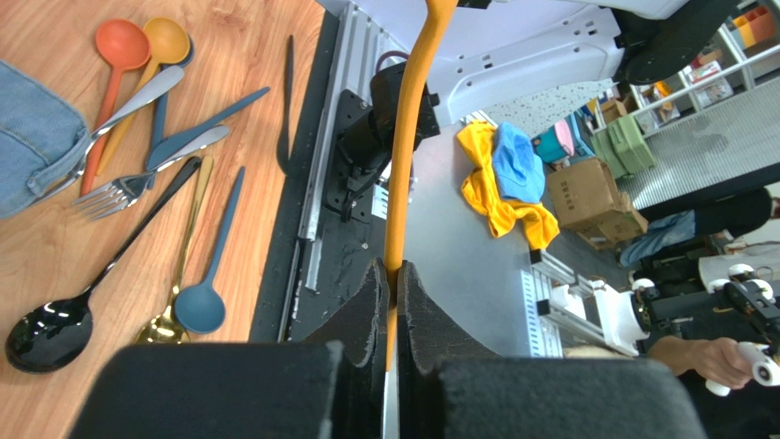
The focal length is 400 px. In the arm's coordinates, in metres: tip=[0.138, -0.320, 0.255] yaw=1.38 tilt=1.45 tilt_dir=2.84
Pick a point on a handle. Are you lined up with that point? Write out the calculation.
Handle: pixel (408, 138)
Where the gripper would land if lowered straight down: (182, 365)
Offset right in the image: about -0.030 m (measured parallel to the ground, though from here the point appears right of the landing spot)
Offset up in the image: about 0.023 m
Image right, in the arm's axes = (cos(yaw), sin(yaw)) = (cos(1.38), sin(1.38)) = (0.190, 0.982)
Image up, in the arm's axes = (-sin(yaw), cos(yaw)) = (-0.982, 0.190)
Move = offset right * image right + offset up * image up = -0.030 * (0.190, 0.982) + 0.023 * (-0.982, 0.190) = (-0.028, -0.025) m
New position = tip + move = (0.138, -0.320) + (-0.028, -0.025) = (0.110, -0.345) m
Distance to move = sqrt((-0.028)^2 + (-0.025)^2) = 0.038 m
Lined up (within 0.02 m)? 0.038 >= 0.02, so no
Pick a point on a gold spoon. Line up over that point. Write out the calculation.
Gold spoon: pixel (161, 330)
Where the gripper would land if lowered straight down: (182, 365)
Offset right in the image: about -0.024 m
Offset up in the image: about 0.020 m
Image right, in the arm's axes = (cos(yaw), sin(yaw)) = (cos(1.38), sin(1.38)) = (0.190, 0.982)
Image up, in the arm's axes = (-sin(yaw), cos(yaw)) = (-0.982, 0.190)
Move = offset right * image right + offset up * image up = -0.024 * (0.190, 0.982) + 0.020 * (-0.982, 0.190) = (-0.024, -0.020) m
New position = tip + move = (0.138, -0.320) + (-0.024, -0.020) = (0.114, -0.340) m
Distance to move = sqrt((-0.024)^2 + (-0.020)^2) = 0.031 m
Lined up to begin with (within 0.02 m)? 0.031 >= 0.02, so no
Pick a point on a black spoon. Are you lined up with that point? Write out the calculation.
Black spoon: pixel (46, 333)
Where the gripper would land if lowered straight down: (182, 365)
Offset right in the image: about -0.089 m
Offset up in the image: about 0.003 m
Image right, in the arm's axes = (cos(yaw), sin(yaw)) = (cos(1.38), sin(1.38)) = (0.190, 0.982)
Image up, in the arm's axes = (-sin(yaw), cos(yaw)) = (-0.982, 0.190)
Move = offset right * image right + offset up * image up = -0.089 * (0.190, 0.982) + 0.003 * (-0.982, 0.190) = (-0.020, -0.087) m
New position = tip + move = (0.138, -0.320) + (-0.020, -0.087) = (0.118, -0.407) m
Distance to move = sqrt((-0.020)^2 + (-0.087)^2) = 0.089 m
Lined up (within 0.02 m)? 0.089 >= 0.02, so no
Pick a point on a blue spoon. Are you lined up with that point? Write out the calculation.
Blue spoon: pixel (200, 308)
Where the gripper would land if lowered straight down: (182, 365)
Offset right in the image: about 0.000 m
Offset up in the image: about 0.044 m
Image right, in the arm's axes = (cos(yaw), sin(yaw)) = (cos(1.38), sin(1.38)) = (0.190, 0.982)
Image up, in the arm's axes = (-sin(yaw), cos(yaw)) = (-0.982, 0.190)
Move = offset right * image right + offset up * image up = 0.000 * (0.190, 0.982) + 0.044 * (-0.982, 0.190) = (-0.043, 0.008) m
New position = tip + move = (0.138, -0.320) + (-0.043, 0.008) = (0.095, -0.312) m
Distance to move = sqrt((-0.043)^2 + 0.008^2) = 0.044 m
Lined up (within 0.02 m)? 0.044 >= 0.02, so no
